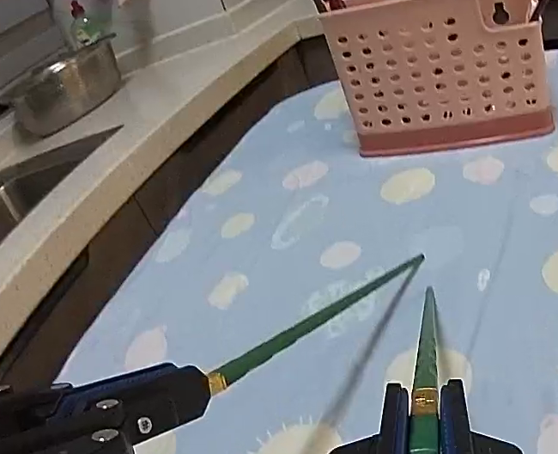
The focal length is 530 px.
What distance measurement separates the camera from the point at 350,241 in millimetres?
399

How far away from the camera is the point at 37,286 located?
497 millimetres

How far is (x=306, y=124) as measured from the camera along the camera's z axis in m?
0.62

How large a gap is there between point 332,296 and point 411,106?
198 mm

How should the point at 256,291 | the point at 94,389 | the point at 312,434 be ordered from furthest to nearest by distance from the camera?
the point at 256,291 > the point at 312,434 > the point at 94,389

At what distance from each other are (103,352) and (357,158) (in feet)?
0.96

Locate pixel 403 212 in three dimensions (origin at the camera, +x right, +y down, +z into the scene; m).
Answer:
(0.095, -0.011, 0.405)

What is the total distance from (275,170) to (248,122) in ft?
1.03

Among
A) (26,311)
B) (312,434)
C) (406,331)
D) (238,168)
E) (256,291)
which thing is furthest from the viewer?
(238,168)

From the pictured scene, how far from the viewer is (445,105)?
441 mm

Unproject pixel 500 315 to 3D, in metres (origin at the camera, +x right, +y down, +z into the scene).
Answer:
(0.126, 0.051, 0.283)

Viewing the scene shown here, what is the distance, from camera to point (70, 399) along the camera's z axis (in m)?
0.15

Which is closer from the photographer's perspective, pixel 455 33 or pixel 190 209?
pixel 455 33

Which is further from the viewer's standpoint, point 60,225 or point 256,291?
point 60,225

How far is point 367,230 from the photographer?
40.2cm

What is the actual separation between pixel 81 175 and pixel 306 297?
1.296ft

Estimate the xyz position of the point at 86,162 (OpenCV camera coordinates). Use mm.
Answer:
(-261, -87, 675)

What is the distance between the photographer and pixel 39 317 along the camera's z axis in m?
0.50

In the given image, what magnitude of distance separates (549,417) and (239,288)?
0.815ft

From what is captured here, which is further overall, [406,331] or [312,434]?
[406,331]

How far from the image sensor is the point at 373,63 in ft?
1.47

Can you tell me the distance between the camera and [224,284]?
418mm

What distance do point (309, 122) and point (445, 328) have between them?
1.256ft
